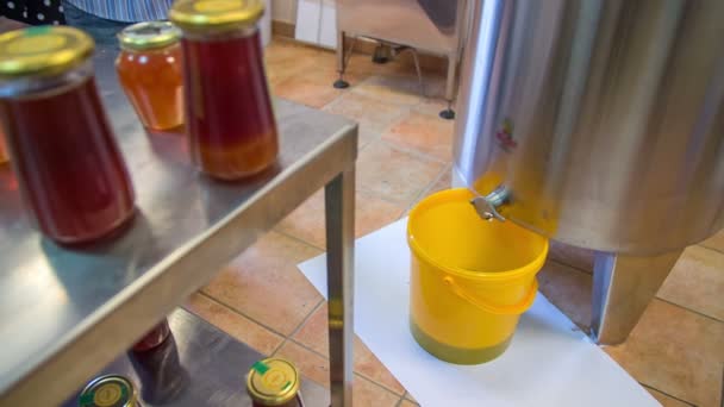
Between the bucket handle at (492,306) and the gold screw lid at (149,36), the greater distance from the camera belongs to the bucket handle.
Looking at the glass jar of honey at (153,73) and the bucket rim, the one further back is the bucket rim.
Out of point (499,129) and point (37,329), the one further from the camera is point (499,129).
Looking through the camera, point (85,288) is about 32.6 inches away.
